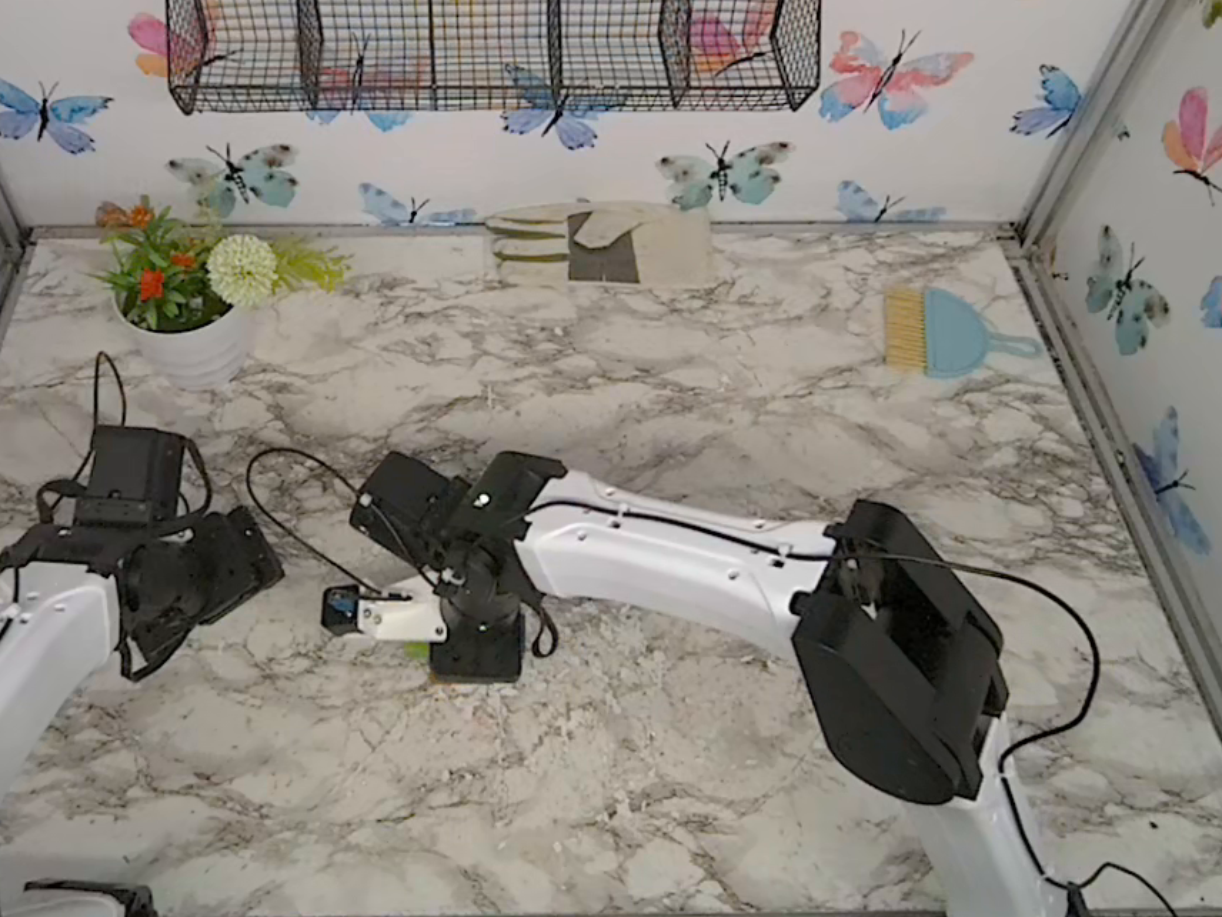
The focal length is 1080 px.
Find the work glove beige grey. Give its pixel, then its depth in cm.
(650, 243), 122.6 cm
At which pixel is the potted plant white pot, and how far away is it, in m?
(214, 349), 1.047 m
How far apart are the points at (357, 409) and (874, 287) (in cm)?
58.2
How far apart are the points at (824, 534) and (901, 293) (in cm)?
70.4
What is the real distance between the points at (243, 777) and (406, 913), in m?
0.165
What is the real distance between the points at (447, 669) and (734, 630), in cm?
27.7
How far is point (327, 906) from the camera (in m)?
0.800
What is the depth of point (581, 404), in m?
1.086
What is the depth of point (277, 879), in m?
0.810
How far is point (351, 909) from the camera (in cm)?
79.6
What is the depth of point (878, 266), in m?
1.206
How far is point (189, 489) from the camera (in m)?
1.021
